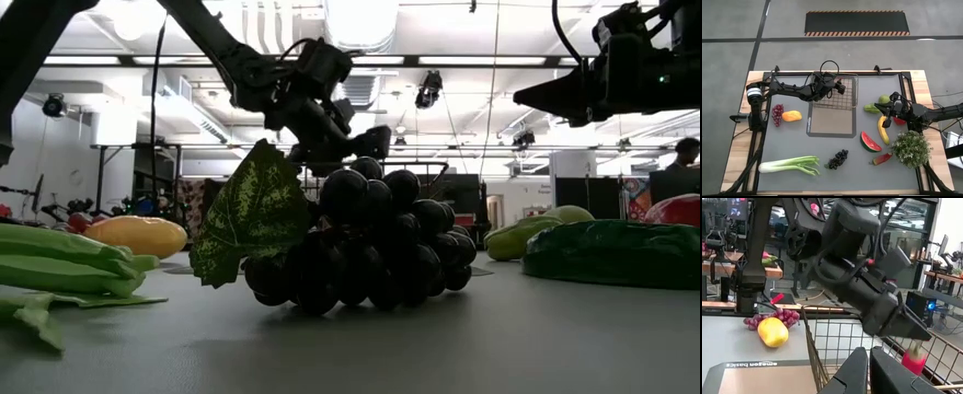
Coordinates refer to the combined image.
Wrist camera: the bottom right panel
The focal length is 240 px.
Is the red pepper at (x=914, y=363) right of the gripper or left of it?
It's right for the red pepper at (x=914, y=363).
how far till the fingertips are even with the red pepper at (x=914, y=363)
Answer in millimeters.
About 217 mm, forward only.
